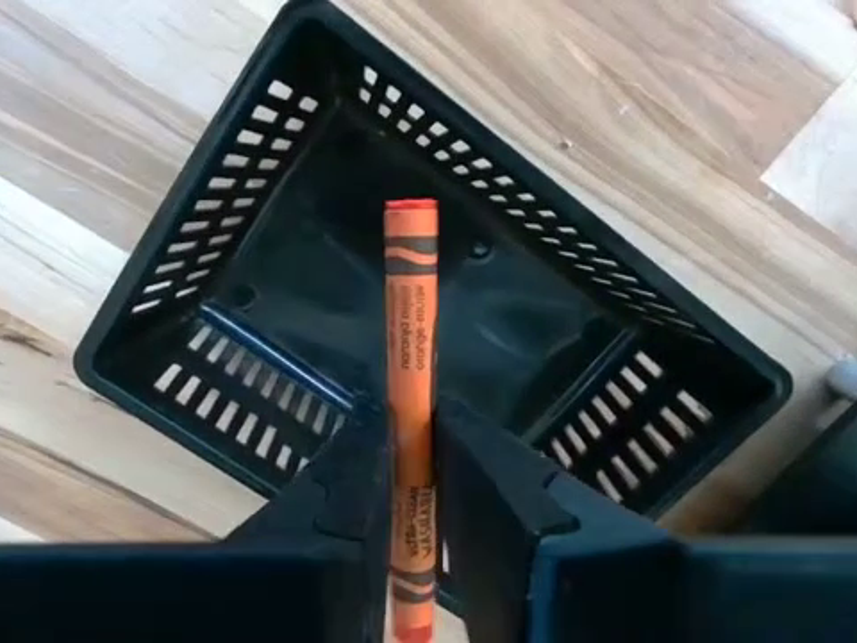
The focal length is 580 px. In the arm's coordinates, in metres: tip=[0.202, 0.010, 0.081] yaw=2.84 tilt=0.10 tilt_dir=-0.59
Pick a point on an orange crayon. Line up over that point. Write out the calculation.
Orange crayon: pixel (411, 322)
Where the gripper would land: (423, 286)
Gap right in the picture ≈ -0.003 m
Gap up in the picture ≈ 0.023 m, after correcting for the viewing angle (in raw pixels, the point is below the landing spot)
Picture right, in the arm's axes = (cos(yaw), sin(yaw)) = (cos(2.84), sin(2.84)) = (-0.955, 0.297)
Picture up, in the arm's axes = (-sin(yaw), cos(yaw)) = (-0.297, -0.955)
Move = gap right · picture right + gap up · picture up = -0.003 · (-0.955, 0.297) + 0.023 · (-0.297, -0.955) = (-0.004, -0.023) m
Goal = tip + move = (0.202, 0.010) + (-0.004, -0.023) = (0.198, -0.013) m
Distance to move = √((-0.004)² + (-0.023)²) = 0.023 m
Already lined up (within 0.02 m)? 0.023 ≥ 0.02, so no
